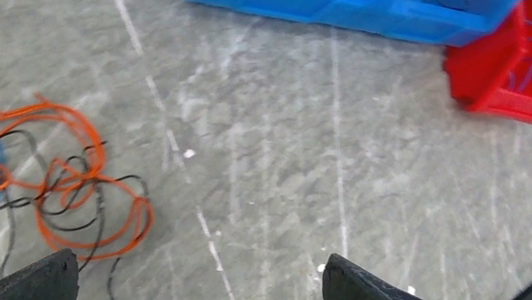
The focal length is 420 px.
In the left-right direction, the red bin near (493,84) is displaced from the claw by 27 centimetres right.
The lateral shift required before the jaws line up with the blue two-part bin near (448,10) is 21 centimetres right.
The camera sees the red bin near (493,84) at a depth of 40 centimetres.
The blue two-part bin near (448,10) lies ahead of the gripper tips, along the gripper axis, by 29 centimetres.
